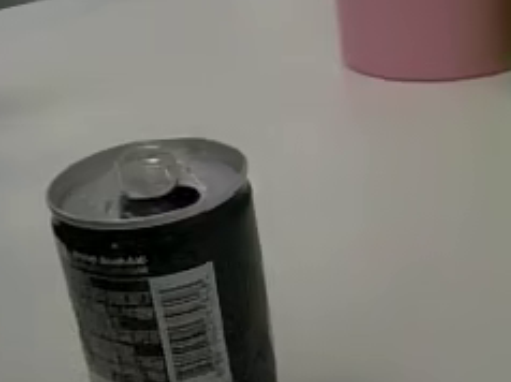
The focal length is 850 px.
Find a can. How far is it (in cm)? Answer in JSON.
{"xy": [164, 273], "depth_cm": 20.2}
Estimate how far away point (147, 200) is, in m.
0.212
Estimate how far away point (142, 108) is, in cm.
58.9
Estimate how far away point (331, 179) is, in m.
0.457
